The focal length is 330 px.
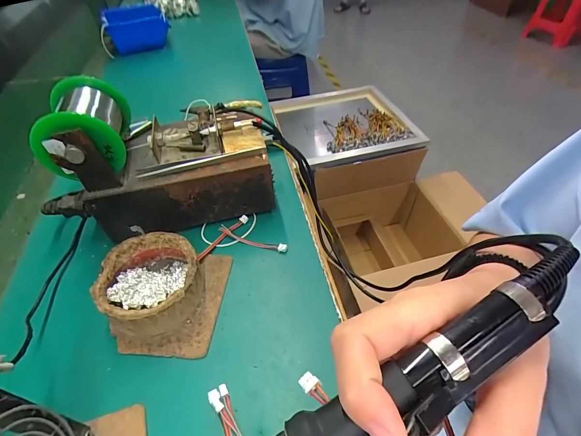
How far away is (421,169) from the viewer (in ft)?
3.718

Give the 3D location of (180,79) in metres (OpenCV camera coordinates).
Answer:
(-0.336, -0.422, 0.992)

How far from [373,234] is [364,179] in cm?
24.5

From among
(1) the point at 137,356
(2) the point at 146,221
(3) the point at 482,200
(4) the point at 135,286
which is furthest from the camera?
(3) the point at 482,200

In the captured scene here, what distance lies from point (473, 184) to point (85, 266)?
1308 millimetres

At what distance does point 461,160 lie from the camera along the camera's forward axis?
1206mm

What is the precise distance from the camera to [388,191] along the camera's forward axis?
3.900 ft

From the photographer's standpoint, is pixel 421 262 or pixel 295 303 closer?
pixel 295 303

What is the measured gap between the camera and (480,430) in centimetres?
11.3

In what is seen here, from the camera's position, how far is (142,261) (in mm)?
319

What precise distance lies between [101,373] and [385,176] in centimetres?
101.9

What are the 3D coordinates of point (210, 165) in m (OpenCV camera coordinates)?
(-0.079, -0.053, 0.324)

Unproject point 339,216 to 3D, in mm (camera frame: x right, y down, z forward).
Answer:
(181, -4, 1211)

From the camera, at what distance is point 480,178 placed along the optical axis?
125.4 centimetres

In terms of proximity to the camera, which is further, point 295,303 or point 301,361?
point 295,303

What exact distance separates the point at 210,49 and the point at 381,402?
0.912 metres

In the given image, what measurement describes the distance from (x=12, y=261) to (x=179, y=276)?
18.7 centimetres

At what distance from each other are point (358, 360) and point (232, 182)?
246mm

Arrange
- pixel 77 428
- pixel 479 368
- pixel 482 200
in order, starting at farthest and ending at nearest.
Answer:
1. pixel 482 200
2. pixel 77 428
3. pixel 479 368

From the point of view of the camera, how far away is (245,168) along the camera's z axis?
31.9 centimetres

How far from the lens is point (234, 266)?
1.062ft

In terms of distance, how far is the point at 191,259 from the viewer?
0.931 feet

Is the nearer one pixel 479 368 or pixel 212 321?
pixel 479 368
